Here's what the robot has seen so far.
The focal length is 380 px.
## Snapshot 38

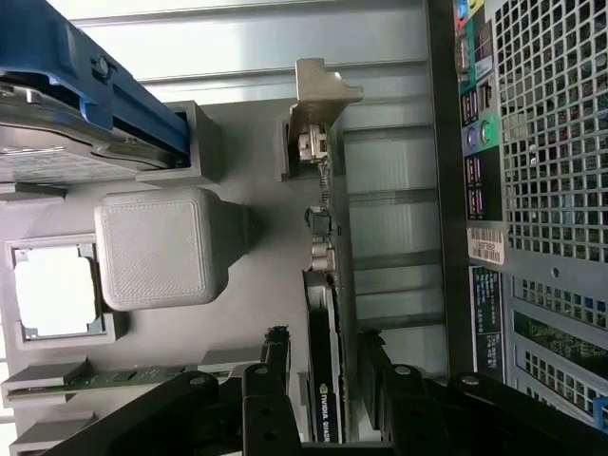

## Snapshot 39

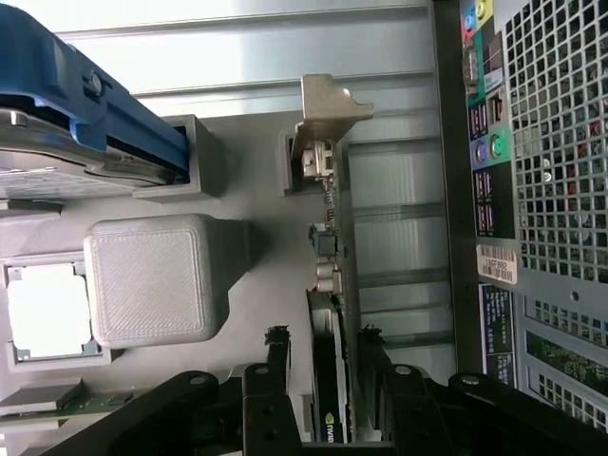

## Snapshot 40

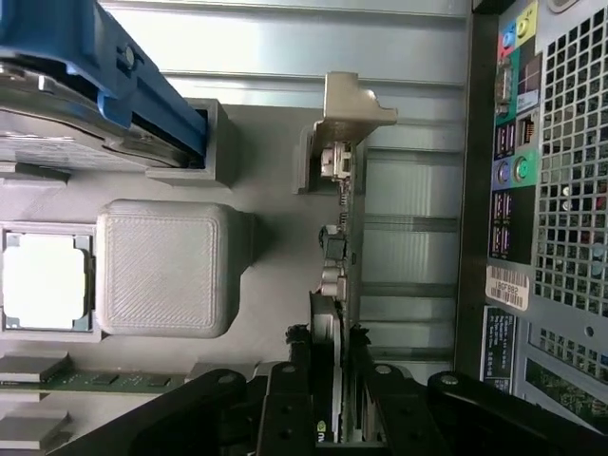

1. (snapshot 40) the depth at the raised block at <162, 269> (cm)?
7.5cm
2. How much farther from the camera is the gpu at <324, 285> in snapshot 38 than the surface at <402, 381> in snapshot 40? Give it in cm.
5.8cm
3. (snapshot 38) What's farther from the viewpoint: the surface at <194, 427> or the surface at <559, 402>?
the surface at <559, 402>
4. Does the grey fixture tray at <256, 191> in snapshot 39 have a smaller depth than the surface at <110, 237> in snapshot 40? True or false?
false
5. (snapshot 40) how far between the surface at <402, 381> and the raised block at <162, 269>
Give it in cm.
7.0cm
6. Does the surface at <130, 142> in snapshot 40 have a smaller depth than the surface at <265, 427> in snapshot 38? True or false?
false
